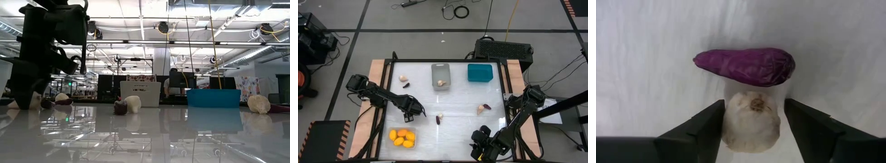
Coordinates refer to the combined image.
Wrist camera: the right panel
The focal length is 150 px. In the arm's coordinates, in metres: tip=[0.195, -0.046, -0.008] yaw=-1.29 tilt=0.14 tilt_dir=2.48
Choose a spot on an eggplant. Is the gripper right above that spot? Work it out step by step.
Eggplant: pixel (745, 66)
Where the gripper would land: (755, 108)
Offset right in the image ≈ -0.007 m
Offset up in the image ≈ 0.038 m
Image right, in the arm's axes = (cos(yaw), sin(yaw)) = (cos(-1.29), sin(-1.29)) = (0.277, -0.961)
Image up, in the arm's axes = (-sin(yaw), cos(yaw)) = (0.961, 0.277)
Move = offset right × image right + offset up × image up = -0.007 × (0.277, -0.961) + 0.038 × (0.961, 0.277) = (0.035, 0.017) m
Goal = tip + move = (0.195, -0.046) + (0.035, 0.017) = (0.230, -0.029) m
Length of the move = √(0.035² + 0.017²) = 0.039 m
Lined up (within 0.02 m)? 0.039 ≥ 0.02, so no
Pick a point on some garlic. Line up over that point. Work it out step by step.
Garlic: pixel (751, 119)
Where the gripper would land: (755, 108)
Offset right in the image ≈ -0.002 m
Offset up in the image ≈ 0.011 m (measured in the arm's xy plane; from this camera angle, the point appears below the landing spot)
Image right, in the arm's axes = (cos(yaw), sin(yaw)) = (cos(-1.29), sin(-1.29)) = (0.277, -0.961)
Image up, in the arm's axes = (-sin(yaw), cos(yaw)) = (0.961, 0.277)
Move = offset right × image right + offset up × image up = -0.002 × (0.277, -0.961) + 0.011 × (0.961, 0.277) = (0.010, 0.005) m
Goal = tip + move = (0.195, -0.046) + (0.010, 0.005) = (0.205, -0.041) m
Length of the move = √(0.010² + 0.005²) = 0.011 m
Lined up to begin with (within 0.02 m)? 0.011 < 0.02, so yes
